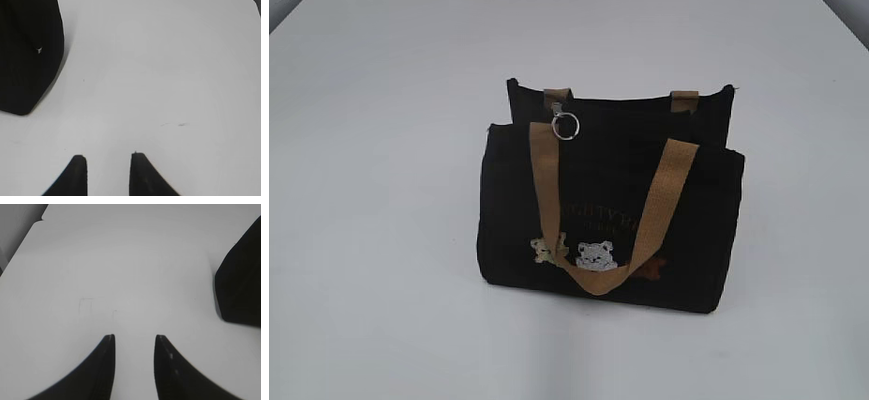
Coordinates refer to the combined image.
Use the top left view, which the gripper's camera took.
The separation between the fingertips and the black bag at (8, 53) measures 27.2 cm.
